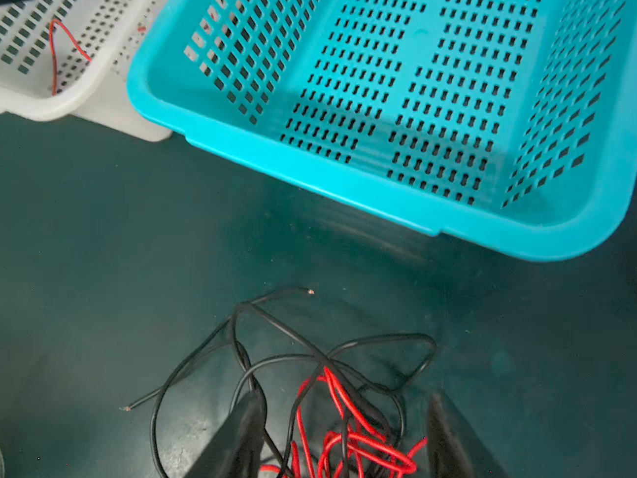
Operator: The spot at [318, 35]: less than 20 inches from camera?
Robot: Yes.
Operator: What's the z-distance of the spot at [401, 75] from the camera?
Robot: 10.6 inches.
Operator: What's the z-distance of the spot at [239, 10] from the camera?
Robot: 9.4 inches.
Operator: Of the two, the spot at [571, 413] and the spot at [88, 439], which is closest to the camera?
Robot: The spot at [571, 413].
Operator: At what distance from the camera does the spot at [515, 397] appear?
Robot: 7.9 inches.
Operator: How far is the spot at [36, 394] from me, looking through this camera?
Robot: 11.4 inches.
Operator: How much is the distance from the spot at [88, 439] to the spot at [36, 394]?
Robot: 2.4 inches.
